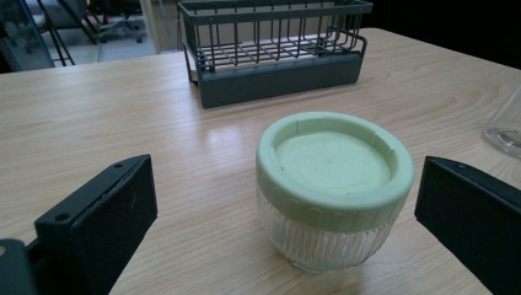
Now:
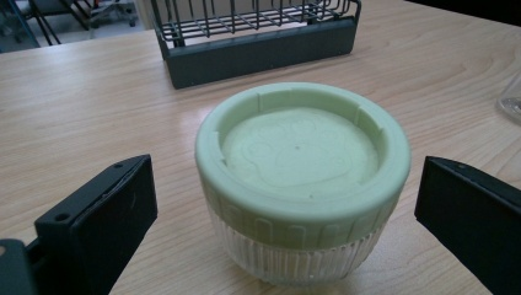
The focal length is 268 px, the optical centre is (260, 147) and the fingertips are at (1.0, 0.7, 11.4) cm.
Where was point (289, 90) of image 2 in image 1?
[320, 118]
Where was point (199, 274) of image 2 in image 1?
[243, 262]
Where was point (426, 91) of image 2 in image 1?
[423, 119]
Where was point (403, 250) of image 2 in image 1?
[406, 248]
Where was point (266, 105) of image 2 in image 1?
[302, 128]
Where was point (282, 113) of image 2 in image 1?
[314, 135]
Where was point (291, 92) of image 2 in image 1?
[322, 120]
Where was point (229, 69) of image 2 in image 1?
[250, 93]
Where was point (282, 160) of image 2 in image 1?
[320, 170]
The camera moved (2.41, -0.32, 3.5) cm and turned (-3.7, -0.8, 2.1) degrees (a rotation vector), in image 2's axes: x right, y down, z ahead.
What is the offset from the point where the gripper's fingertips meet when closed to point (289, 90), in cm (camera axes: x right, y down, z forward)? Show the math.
Match in image 1: (320, 118)
Lens distortion: small
With the camera's turn undone = (320, 118) rotated by (3.7, 0.8, -2.1) degrees = (323, 98)
Parallax in x = 323 - 289 = 34 px
Pixels from centre = 323 - 260 = 63 px
Depth = (focal length * move right - pixels from centre * move ahead) / parallax = (268 * 2.41 - 63 * 3.5) / 34 = (645.88 - 220.5) / 34 = 425.38 / 34 = 12.5 cm
Right of the camera = (x - centre x) * depth / focal length = (289 - 260) * 12.5 / 268 = 1.4 cm
Down from the camera = (y - centre y) * depth / focal length = (90 - 147) * 12.5 / 268 = -2.7 cm
Offset = (right, down, depth) - fingertips = (1.4, -2.7, 12.5) - (1.0, 0.7, 11.4) = (0.4, -3.4, 1.1) cm
Between the fingers? no
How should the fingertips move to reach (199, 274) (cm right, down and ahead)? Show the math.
Match in image 1: (243, 262)
Lens distortion: small
With the camera's turn undone = (243, 262) rotated by (3.7, 0.8, -2.1) degrees = (251, 242)
Parallax in x = 251 - 199 = 52 px
Pixels from centre = 251 - 260 = -9 px
Depth = (focal length * move right - pixels from centre * move ahead) / parallax = (268 * 2.41 - (-9) * 3.5) / 52 = (645.88 - (-31.5)) / 52 = 677.38 / 52 = 13.0 cm
Right of the camera = (x - centre x) * depth / focal length = (199 - 260) * 13.0 / 268 = -3.0 cm
Down from the camera = (y - centre y) * depth / focal length = (274 - 147) * 13.0 / 268 = 6.2 cm
Offset = (right, down, depth) - fingertips = (-3.0, 6.2, 13.0) - (1.0, 0.7, 11.4) = (-4.0, 5.5, 1.6) cm
Between the fingers? no
